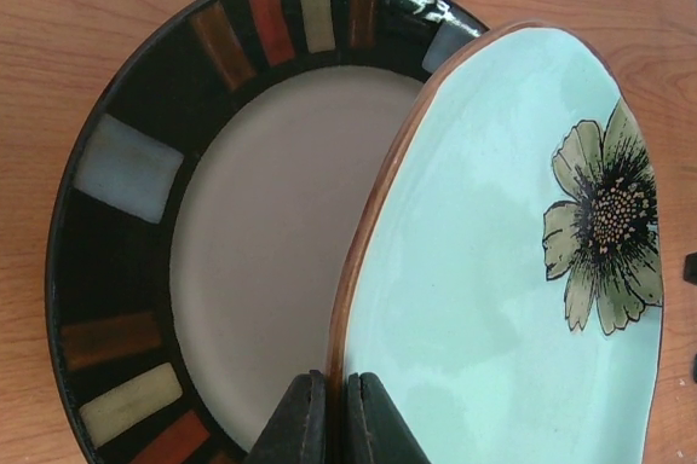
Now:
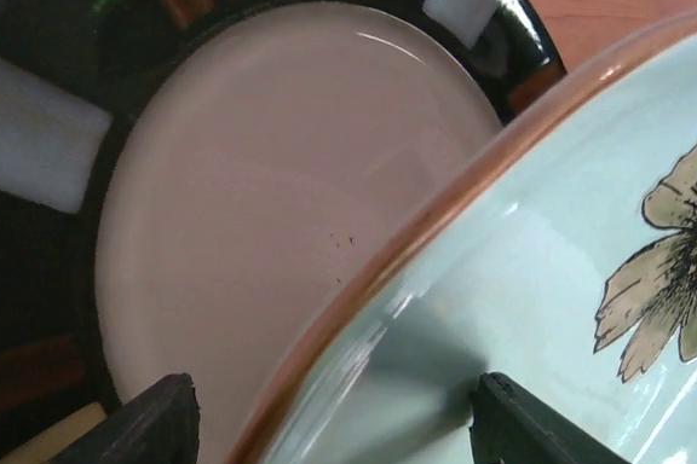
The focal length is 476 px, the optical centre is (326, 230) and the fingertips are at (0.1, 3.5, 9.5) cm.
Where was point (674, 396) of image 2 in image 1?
[608, 369]
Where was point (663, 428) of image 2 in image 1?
[608, 403]
